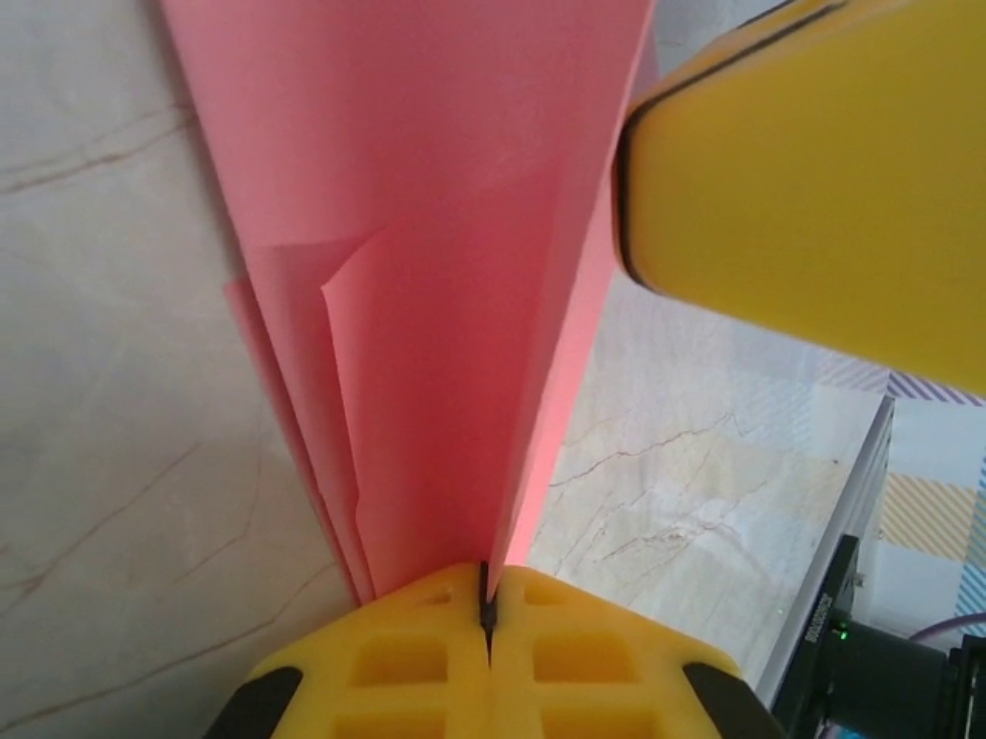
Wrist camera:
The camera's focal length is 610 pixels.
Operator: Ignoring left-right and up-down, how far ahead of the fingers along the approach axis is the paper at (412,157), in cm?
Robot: The approach-axis offset between the TCP and the paper at (412,157) is 0.6 centimeters.
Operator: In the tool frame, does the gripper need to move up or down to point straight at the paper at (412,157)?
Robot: In the tool frame, the vertical direction toward the paper at (412,157) is up.
